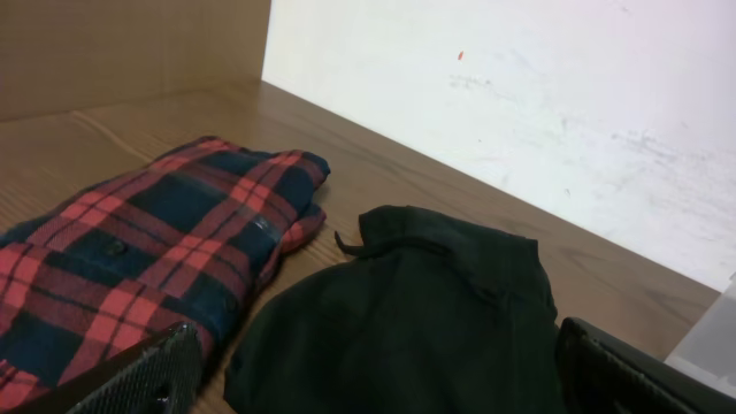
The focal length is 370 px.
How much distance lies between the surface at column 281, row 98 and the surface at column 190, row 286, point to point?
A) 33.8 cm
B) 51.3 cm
B
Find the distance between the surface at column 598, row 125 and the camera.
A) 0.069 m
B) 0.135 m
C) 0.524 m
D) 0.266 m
C
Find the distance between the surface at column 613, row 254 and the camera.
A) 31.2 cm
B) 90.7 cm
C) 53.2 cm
C
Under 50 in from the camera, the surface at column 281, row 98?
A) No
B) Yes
B
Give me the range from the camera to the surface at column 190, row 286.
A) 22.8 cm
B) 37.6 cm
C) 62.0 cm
A
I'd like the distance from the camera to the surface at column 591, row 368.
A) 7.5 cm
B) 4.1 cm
A
